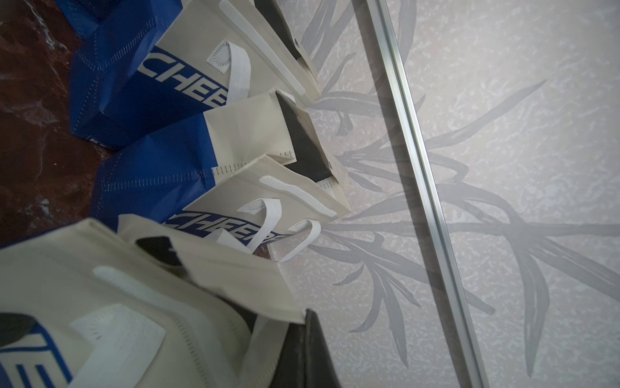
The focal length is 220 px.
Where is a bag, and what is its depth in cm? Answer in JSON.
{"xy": [169, 59], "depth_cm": 20.9}
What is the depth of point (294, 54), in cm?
27.7
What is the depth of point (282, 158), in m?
0.191
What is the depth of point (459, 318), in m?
0.433
